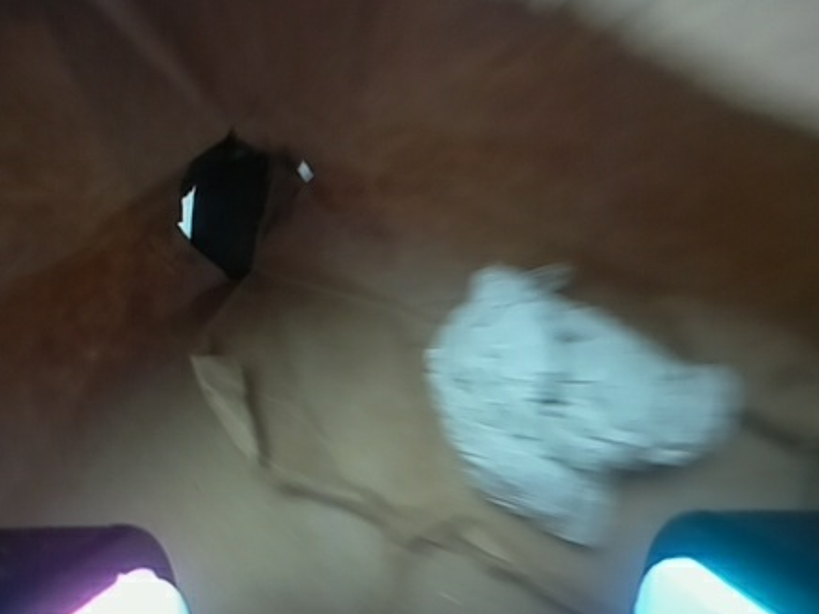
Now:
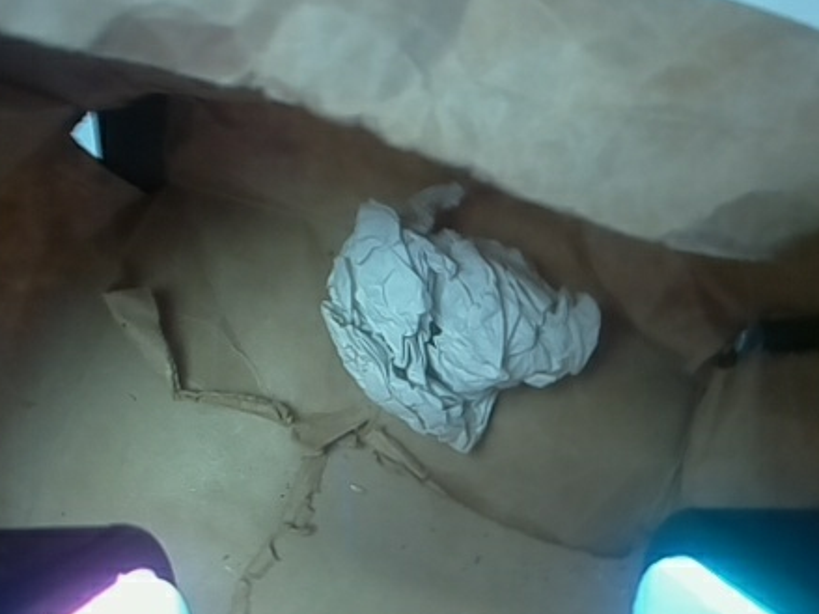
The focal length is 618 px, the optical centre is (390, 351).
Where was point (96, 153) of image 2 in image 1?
[187, 229]
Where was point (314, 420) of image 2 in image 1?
[402, 512]
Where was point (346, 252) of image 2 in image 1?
[455, 319]
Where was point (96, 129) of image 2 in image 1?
[192, 202]
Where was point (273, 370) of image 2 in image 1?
[357, 458]
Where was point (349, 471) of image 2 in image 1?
[440, 576]
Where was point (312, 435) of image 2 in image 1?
[400, 527]
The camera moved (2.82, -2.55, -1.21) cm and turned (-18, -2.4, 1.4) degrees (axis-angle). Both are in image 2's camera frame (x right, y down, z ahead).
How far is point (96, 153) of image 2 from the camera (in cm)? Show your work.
In image 1: (187, 229)
Lens distortion: small
With the camera's turn undone = (187, 229) rotated by (18, 2.4, -1.4) degrees = (187, 15)
Shift in y = 15 − 153 = -138 px
Pixels from centre = 15 − 351 = -336 px
Depth = (focal length × move down − pixels from centre × move ahead) ÷ shift = (618 × (-2.55) − (-336) × (-1.21)) ÷ (-138) = (-1575.9 − 406.56) ÷ (-138) = -1982.46 ÷ (-138) = 14.4 cm
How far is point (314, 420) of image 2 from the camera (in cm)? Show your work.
In image 1: (402, 512)
Lens distortion: small
With the camera's turn undone = (402, 512) rotated by (18, 2.4, -1.4) degrees = (429, 314)
Shift in x = 429 − 314 = 115 px
Pixels from centre = 429 − 390 = 39 px
Depth = (focal length × move right − pixels from centre × move ahead) ÷ shift = (618 × 2.82 − 39 × (-1.21)) ÷ 115 = (1742.76 − (-47.19)) ÷ 115 = 1789.95 ÷ 115 = 15.6 cm
